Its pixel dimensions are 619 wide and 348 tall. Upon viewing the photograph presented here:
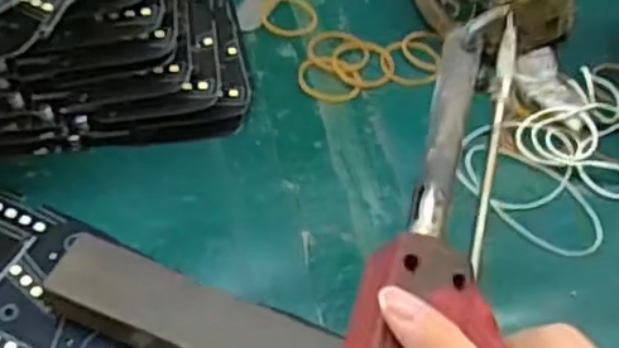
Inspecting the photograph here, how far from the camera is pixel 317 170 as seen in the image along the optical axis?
382mm

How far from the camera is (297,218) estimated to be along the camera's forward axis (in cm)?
36.2

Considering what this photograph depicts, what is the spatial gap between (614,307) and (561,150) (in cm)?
8.4

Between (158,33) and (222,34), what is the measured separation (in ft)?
0.167

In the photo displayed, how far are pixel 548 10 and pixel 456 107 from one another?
172 mm

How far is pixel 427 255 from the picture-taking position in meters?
0.249

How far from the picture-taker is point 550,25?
0.434 m

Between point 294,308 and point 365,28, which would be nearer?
point 294,308

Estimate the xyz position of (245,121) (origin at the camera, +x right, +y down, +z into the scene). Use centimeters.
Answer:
(-3.1, -2.5, 39.5)

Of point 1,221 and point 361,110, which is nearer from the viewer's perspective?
point 1,221

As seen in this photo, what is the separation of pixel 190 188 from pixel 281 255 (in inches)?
2.16

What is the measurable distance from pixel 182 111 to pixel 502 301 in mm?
165

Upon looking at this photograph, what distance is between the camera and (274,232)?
35.6 cm

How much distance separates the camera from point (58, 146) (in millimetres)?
374

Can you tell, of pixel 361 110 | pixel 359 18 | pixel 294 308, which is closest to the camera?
pixel 294 308

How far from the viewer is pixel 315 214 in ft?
1.197

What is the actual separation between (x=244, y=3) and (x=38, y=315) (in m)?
0.214

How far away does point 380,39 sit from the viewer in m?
0.446

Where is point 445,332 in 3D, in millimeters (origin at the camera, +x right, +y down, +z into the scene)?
(37, 43, 227)

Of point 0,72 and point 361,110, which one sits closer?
point 0,72

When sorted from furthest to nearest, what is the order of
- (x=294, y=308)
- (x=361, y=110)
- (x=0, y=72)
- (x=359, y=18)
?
(x=359, y=18) → (x=361, y=110) → (x=0, y=72) → (x=294, y=308)

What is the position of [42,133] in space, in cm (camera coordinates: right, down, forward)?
(-12.3, -1.9, 37.2)

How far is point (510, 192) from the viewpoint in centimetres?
38.1
